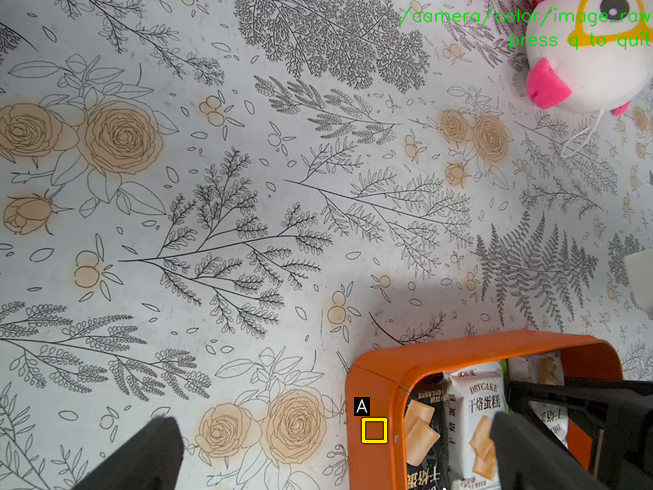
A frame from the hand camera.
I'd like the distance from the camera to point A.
179 mm
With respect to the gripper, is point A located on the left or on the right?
Right
